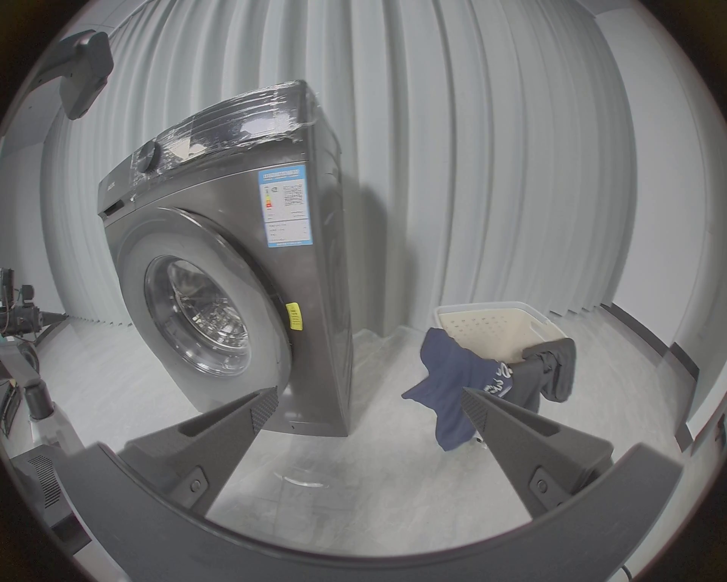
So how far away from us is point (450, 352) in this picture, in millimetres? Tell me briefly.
About 403 millimeters from the camera.

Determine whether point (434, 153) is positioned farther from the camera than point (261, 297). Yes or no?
Yes

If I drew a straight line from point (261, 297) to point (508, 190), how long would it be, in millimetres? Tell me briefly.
About 1030 millimeters, straight-line.

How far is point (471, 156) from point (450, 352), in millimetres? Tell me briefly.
Straight line: 783 millimeters.

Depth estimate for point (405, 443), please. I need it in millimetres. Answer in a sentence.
The depth is 518 millimeters.

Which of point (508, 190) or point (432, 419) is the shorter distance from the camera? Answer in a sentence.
I'd say point (432, 419).

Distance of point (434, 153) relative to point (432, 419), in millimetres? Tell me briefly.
Close to 984 millimeters.

